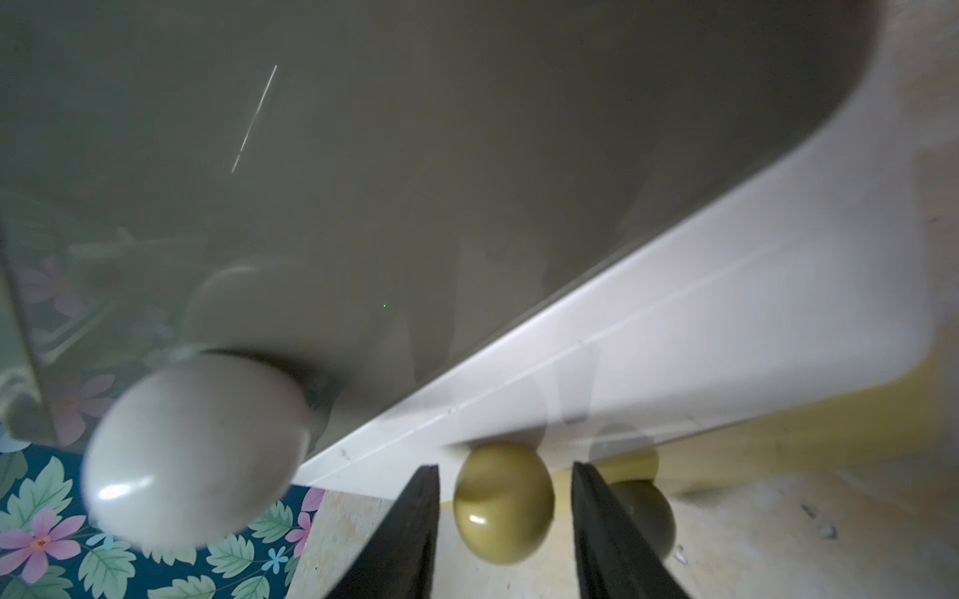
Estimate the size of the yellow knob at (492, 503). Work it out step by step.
Physical size ≈ 2.6 cm
Edge pixels: (453, 503), (554, 503)
Size in the image = 554 − 453 = 101 px
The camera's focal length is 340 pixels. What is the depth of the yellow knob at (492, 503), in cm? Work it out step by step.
Distance = focal length × physical size / size in the image = 340 × 2.6 / 101 = 8.8 cm
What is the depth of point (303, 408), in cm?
6.2
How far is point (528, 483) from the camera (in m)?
0.086
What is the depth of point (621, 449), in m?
0.102
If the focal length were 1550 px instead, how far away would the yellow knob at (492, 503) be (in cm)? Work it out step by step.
Distance = focal length × physical size / size in the image = 1550 × 2.6 / 101 = 39.9 cm
